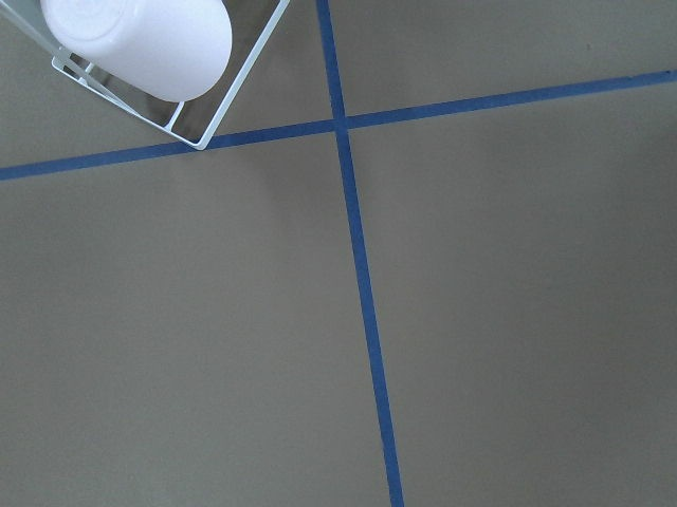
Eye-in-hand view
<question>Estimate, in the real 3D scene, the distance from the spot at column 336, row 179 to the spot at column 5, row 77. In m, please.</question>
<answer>0.276</answer>
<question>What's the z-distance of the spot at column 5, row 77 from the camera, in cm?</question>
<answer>38.9</answer>
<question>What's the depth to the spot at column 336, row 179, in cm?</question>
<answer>38.7</answer>
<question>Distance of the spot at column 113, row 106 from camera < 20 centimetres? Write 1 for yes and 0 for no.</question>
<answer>0</answer>
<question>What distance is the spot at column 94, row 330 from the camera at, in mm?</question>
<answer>382</answer>
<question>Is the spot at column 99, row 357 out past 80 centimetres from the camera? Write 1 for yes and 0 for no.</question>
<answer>0</answer>
